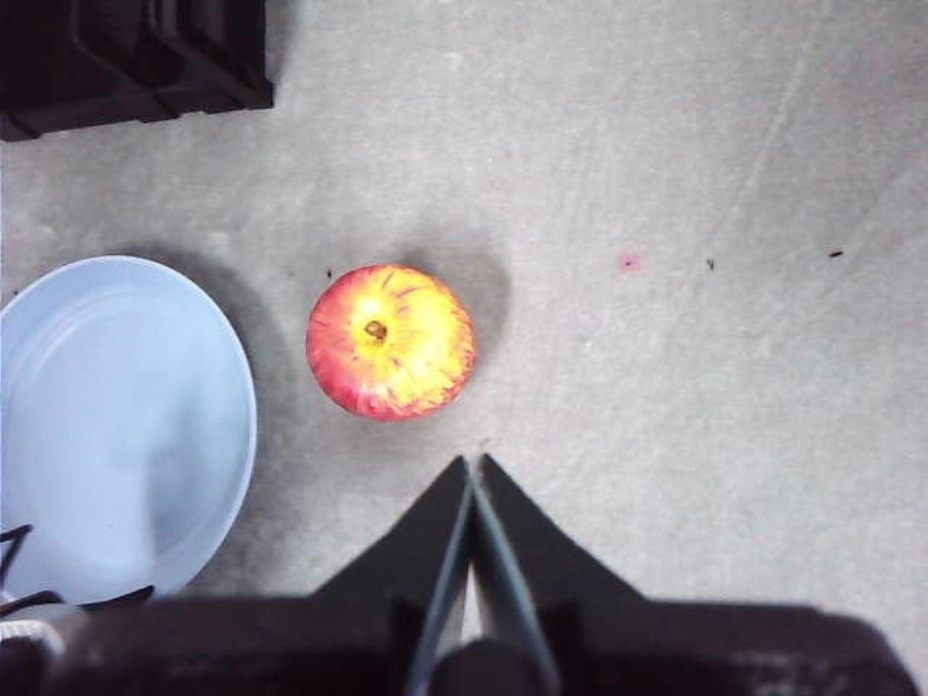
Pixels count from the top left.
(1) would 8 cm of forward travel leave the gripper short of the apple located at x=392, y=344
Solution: yes
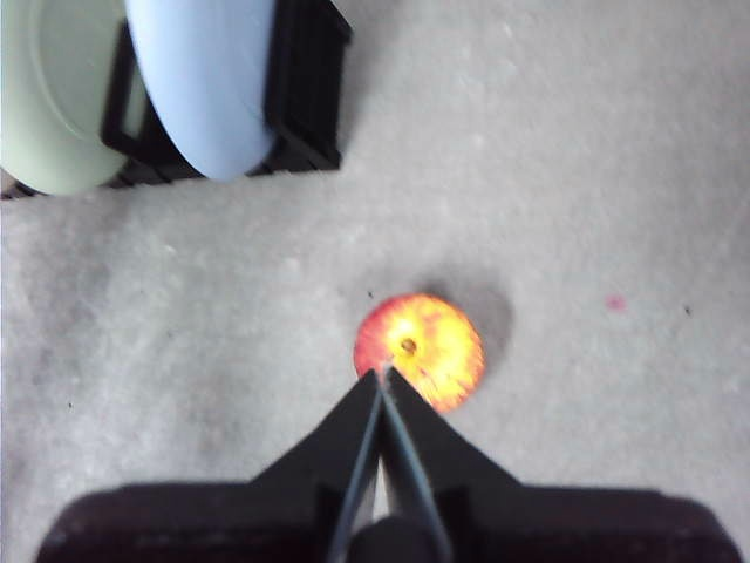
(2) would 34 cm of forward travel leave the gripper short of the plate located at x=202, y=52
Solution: no
